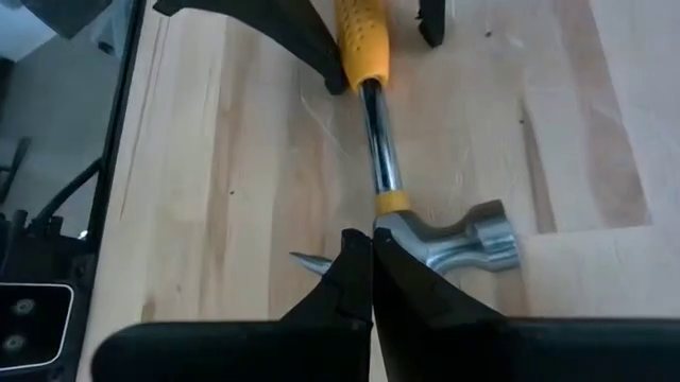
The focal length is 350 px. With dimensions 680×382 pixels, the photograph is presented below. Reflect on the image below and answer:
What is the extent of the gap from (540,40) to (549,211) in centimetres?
6.1

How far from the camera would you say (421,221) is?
12.1 cm

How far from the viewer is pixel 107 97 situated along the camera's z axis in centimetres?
26.4

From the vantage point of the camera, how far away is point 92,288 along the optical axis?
211mm

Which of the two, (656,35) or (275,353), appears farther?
(656,35)

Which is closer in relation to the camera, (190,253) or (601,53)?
(601,53)

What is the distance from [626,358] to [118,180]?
0.27 metres

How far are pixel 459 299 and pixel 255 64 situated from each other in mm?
173

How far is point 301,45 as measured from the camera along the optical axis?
0.13 meters

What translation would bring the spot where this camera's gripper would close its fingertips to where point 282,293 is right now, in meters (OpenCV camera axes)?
(-0.035, 0.024, 0.035)

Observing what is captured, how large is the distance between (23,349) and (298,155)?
0.585 feet

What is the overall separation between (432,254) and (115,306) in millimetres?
186

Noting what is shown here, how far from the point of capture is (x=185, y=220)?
0.611 ft

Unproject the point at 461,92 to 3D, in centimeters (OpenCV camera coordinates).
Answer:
(4.5, -3.8, 12.9)

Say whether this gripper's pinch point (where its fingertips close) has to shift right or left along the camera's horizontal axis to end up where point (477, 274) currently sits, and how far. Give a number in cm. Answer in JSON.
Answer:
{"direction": "right", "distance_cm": 3.4}

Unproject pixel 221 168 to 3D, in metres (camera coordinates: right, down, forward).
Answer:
(-0.064, -0.013, 0.183)

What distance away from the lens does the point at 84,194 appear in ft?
0.77

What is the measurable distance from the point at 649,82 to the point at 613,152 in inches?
0.92

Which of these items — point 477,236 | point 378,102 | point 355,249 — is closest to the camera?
point 355,249

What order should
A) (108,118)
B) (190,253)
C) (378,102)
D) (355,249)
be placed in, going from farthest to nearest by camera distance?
(108,118), (190,253), (378,102), (355,249)

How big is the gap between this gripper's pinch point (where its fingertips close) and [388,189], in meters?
0.02

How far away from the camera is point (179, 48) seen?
0.24 meters

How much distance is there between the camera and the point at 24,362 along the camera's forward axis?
0.587 feet

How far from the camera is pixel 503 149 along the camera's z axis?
0.384ft

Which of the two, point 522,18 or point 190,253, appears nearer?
point 522,18

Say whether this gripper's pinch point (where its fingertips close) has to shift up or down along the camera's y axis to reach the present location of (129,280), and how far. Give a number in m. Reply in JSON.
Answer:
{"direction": "down", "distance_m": 0.032}

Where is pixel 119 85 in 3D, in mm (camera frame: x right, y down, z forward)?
(-169, -82, 260)
